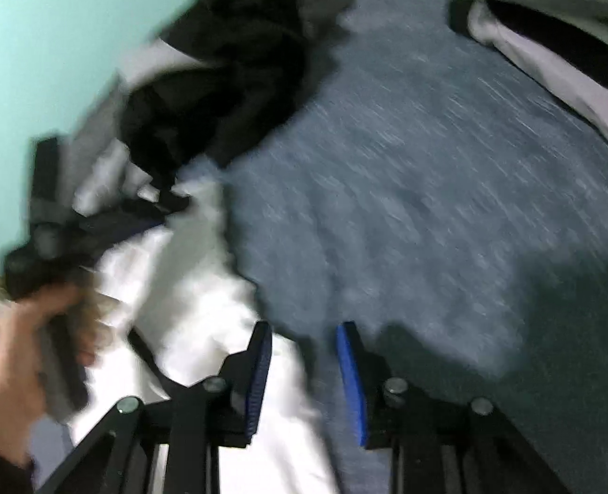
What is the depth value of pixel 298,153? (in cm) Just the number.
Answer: 23.9
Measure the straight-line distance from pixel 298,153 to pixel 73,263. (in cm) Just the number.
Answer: 19.8
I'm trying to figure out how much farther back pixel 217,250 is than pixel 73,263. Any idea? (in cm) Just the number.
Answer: 7.4
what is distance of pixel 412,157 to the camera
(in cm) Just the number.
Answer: 17.1
